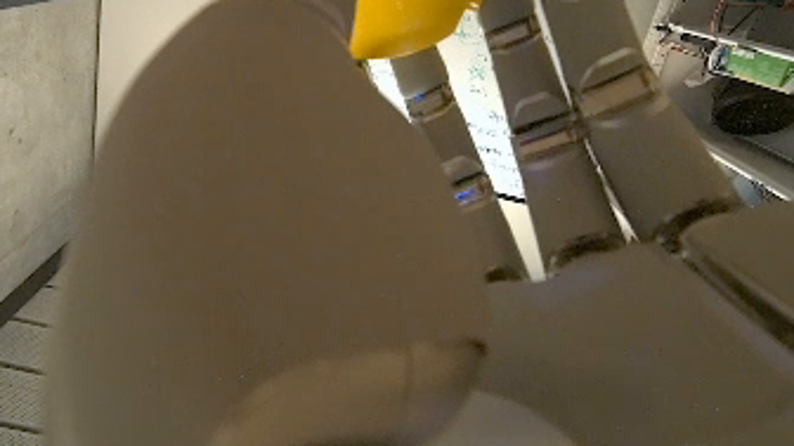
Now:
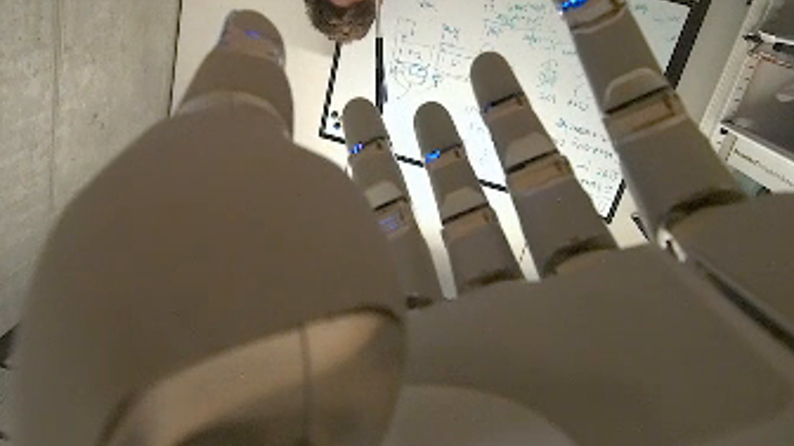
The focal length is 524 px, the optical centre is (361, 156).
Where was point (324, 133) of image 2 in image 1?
hidden
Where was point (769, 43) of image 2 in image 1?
[677, 33]
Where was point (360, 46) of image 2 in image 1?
hidden
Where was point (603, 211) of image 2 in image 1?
hidden
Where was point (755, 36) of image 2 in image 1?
[664, 27]
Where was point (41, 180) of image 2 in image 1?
out of view
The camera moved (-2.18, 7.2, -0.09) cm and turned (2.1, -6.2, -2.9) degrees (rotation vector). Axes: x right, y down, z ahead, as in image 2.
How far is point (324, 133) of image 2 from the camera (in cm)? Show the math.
Match in image 1: hidden, so can't triangulate
Depth by eye ≈ 211.2 cm
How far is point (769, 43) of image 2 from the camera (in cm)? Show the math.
Match in image 1: (677, 33)
Lens distortion: small, but non-square pixels can throw off triangulation
Depth by eye ≈ 172.0 cm
